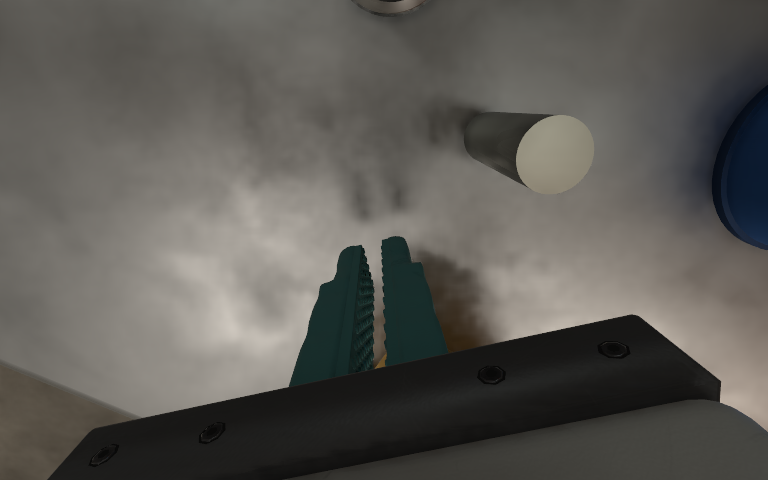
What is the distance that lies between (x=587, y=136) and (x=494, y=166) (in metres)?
0.040

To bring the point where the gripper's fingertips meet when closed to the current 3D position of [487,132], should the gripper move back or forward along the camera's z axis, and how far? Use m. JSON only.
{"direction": "back", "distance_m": 0.022}

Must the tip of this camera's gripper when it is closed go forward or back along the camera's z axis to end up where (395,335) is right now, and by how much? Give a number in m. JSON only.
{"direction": "back", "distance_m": 0.082}

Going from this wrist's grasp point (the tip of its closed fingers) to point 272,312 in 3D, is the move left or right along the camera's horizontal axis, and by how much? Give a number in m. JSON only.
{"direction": "left", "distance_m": 0.065}

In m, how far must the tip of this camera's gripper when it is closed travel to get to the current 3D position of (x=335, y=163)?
0.061

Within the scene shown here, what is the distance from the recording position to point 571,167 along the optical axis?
129 millimetres

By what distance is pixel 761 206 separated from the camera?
19.2 centimetres

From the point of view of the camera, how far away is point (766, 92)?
0.637 feet

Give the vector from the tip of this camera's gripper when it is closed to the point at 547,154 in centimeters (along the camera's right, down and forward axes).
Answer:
(5.8, -4.0, -5.8)

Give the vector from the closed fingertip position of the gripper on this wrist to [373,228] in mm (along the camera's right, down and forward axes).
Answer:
(-3, -18, 33)

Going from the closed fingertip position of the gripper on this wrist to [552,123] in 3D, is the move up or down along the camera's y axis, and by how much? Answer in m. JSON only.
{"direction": "up", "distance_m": 0.050}

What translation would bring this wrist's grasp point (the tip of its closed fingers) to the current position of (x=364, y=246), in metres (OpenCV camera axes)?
(-0.008, -0.008, 0.037)

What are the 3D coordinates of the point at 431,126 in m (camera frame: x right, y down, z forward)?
(0.025, -0.060, 0.201)

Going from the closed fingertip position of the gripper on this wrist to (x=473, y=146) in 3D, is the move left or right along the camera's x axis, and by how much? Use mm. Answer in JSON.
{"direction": "right", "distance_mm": 46}

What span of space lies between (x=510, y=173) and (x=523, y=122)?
1.8 cm

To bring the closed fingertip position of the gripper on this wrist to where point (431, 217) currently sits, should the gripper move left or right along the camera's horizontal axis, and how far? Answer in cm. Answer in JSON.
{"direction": "right", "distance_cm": 3.0}

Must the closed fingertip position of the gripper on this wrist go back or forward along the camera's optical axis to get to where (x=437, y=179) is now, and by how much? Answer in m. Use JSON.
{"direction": "forward", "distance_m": 0.025}

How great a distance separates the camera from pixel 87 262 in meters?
0.222

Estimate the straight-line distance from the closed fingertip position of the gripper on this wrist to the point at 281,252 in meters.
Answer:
0.068

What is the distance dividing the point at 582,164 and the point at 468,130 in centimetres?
7.7
